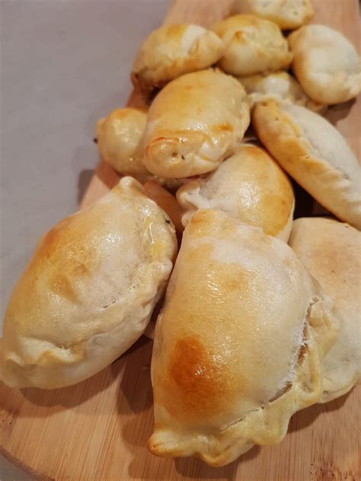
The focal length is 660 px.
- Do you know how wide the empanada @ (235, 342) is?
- 7.8 centimeters
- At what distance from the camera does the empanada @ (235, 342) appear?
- 29.7 centimeters
